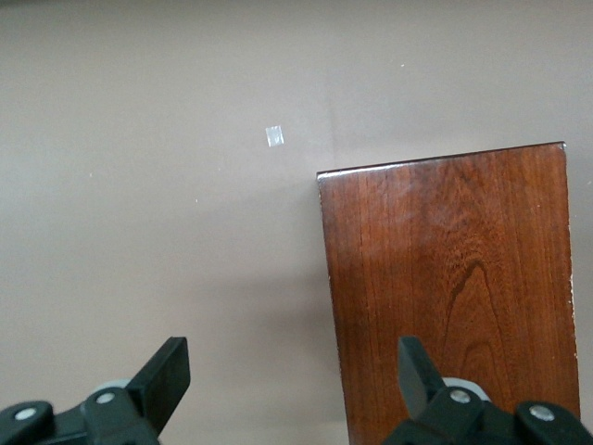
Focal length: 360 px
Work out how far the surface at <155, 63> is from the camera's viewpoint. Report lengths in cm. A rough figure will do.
58 centimeters
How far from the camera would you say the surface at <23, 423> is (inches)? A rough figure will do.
4 inches
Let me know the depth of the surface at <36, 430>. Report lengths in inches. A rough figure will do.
4 inches
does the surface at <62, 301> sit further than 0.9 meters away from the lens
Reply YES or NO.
NO
